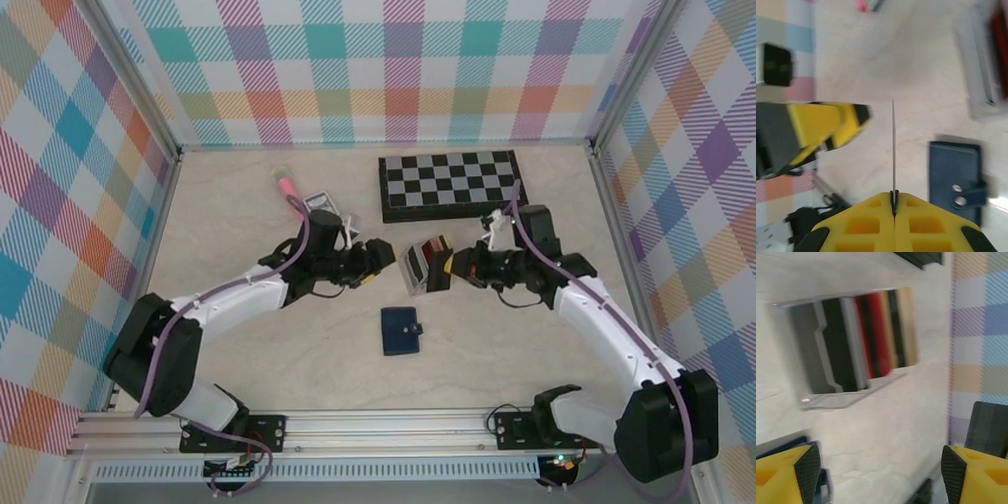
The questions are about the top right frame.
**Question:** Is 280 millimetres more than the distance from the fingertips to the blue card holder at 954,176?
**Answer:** yes

